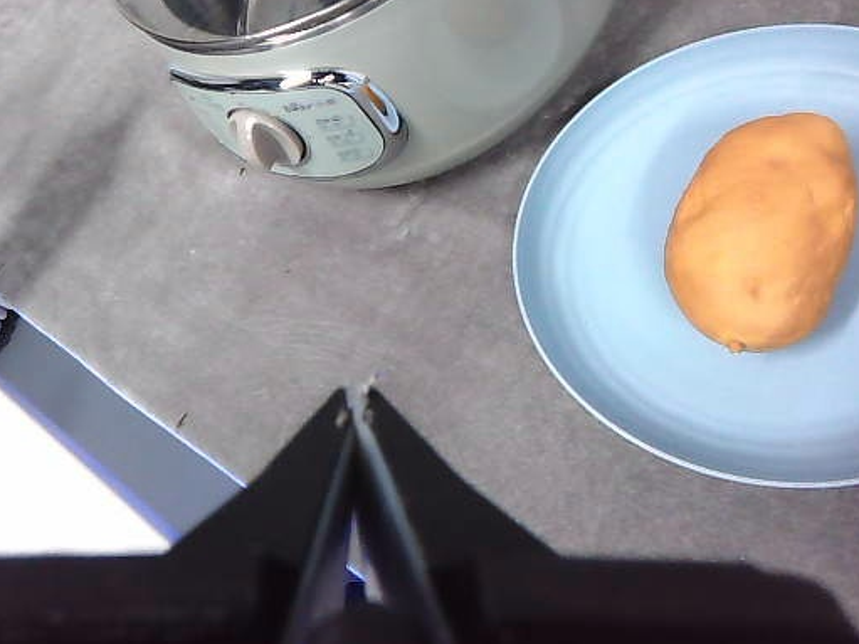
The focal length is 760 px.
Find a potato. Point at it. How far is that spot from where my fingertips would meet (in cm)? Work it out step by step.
Where the fingertips would meet: pixel (355, 407), depth ≈ 13.4 cm
Potato: pixel (764, 232), depth ≈ 26.7 cm
Ahead = object depth - fingertip depth = 26.7 - 13.4 = 13.3 cm
Right of the fingertips ≈ 14.3 cm
Down from the fingertips ≈ -3.6 cm
Total distance = √(ahead² + right² + down²) = √(13.3² + 14.3² + (-3.6)²) = 19.9 cm
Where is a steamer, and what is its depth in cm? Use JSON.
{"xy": [478, 12], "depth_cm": 31.4}
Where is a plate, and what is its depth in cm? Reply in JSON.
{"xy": [595, 316], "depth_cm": 33.6}
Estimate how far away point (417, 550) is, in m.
0.08
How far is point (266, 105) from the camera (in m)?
0.34
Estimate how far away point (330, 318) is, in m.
0.41
